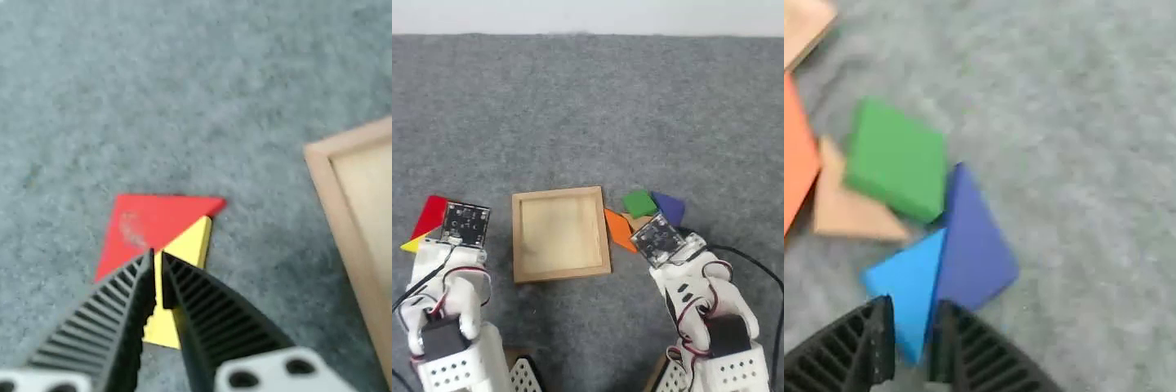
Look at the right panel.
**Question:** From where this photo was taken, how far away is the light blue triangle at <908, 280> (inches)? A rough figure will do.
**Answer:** 7 in.

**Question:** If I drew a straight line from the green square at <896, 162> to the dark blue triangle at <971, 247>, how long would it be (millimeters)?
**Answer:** 40 mm.

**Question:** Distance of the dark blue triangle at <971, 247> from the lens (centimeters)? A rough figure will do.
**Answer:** 19 cm.

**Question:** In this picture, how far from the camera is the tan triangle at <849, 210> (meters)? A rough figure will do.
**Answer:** 0.18 m.

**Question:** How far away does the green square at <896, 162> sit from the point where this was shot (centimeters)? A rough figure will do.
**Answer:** 18 cm.

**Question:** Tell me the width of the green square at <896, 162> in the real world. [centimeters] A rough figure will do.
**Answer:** 4 cm.

